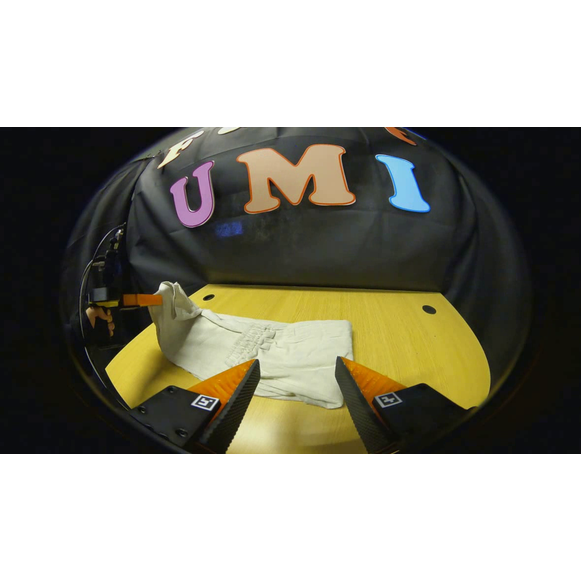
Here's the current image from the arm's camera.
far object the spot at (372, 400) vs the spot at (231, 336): The spot at (231, 336).
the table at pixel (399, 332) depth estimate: 32.9 centimeters.
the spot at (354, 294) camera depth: 54.5 centimeters.
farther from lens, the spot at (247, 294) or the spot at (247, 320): The spot at (247, 294).
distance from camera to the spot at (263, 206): 44.6 centimeters.
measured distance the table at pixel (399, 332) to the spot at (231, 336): 43.7 centimeters.
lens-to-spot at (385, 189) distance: 33.3 centimeters.
